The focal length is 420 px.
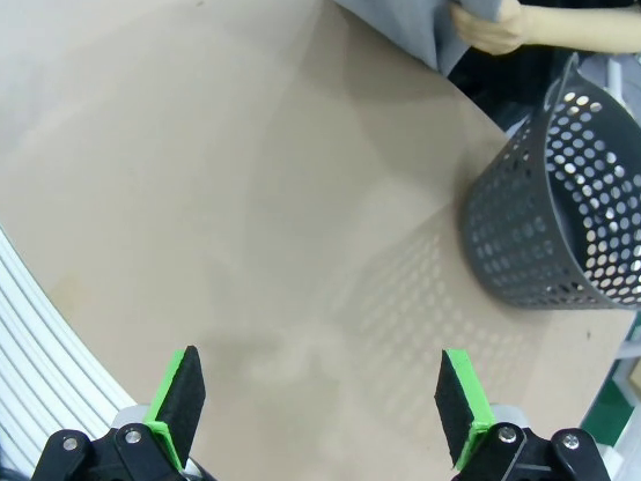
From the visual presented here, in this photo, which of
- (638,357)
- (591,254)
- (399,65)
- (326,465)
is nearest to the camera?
(326,465)

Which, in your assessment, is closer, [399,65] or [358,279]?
[358,279]

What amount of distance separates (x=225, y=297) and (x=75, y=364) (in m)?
0.283

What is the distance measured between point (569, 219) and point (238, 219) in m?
0.442

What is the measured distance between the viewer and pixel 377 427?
0.428 metres

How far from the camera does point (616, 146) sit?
0.403 metres

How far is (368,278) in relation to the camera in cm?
47.0

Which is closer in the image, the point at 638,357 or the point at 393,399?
the point at 393,399

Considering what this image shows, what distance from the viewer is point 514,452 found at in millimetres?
79

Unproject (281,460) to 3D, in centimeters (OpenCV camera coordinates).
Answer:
(-4.1, 23.3, 40.1)

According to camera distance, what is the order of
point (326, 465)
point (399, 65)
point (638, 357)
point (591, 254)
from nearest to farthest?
point (326, 465) → point (591, 254) → point (399, 65) → point (638, 357)

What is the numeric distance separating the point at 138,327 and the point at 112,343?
0.034 m

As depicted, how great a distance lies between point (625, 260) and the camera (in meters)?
0.413

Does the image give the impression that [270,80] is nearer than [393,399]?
No

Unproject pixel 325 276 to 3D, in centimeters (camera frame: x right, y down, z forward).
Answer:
(0.6, 4.0, 46.1)

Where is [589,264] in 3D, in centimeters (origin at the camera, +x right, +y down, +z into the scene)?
(36.1, 3.2, 48.1)

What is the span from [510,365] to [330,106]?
0.403 m

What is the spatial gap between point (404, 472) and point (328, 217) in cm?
30.8

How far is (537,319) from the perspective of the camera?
0.497m

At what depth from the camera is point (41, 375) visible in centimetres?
49.4

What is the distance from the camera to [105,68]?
0.481 metres

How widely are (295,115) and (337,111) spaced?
5.5 cm

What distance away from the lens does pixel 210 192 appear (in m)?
0.463
